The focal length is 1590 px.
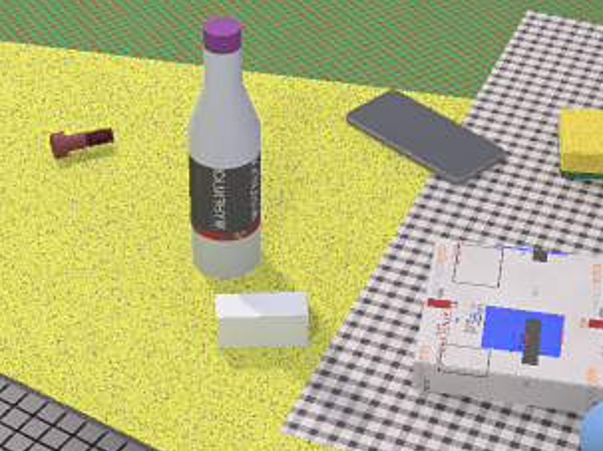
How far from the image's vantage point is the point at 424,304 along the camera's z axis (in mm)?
1287

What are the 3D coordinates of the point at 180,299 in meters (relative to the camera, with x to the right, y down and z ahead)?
(-0.102, 0.062, 1.333)

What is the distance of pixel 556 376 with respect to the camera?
122.4 centimetres

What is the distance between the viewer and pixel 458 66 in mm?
2952

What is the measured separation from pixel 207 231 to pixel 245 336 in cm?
10.3

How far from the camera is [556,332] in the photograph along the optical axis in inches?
49.73

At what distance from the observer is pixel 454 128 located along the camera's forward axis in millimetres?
1524

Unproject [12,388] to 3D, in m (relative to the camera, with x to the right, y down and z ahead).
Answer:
(-0.222, 0.125, 1.220)

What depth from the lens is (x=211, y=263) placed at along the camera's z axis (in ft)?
4.422

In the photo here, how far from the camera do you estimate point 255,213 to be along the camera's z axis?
1.331 metres

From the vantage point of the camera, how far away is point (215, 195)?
1.302 metres

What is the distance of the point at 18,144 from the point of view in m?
1.509

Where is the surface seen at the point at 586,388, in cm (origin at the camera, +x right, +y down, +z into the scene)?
(21.5, 12.3, 121.8)

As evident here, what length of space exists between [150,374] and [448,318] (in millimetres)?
241
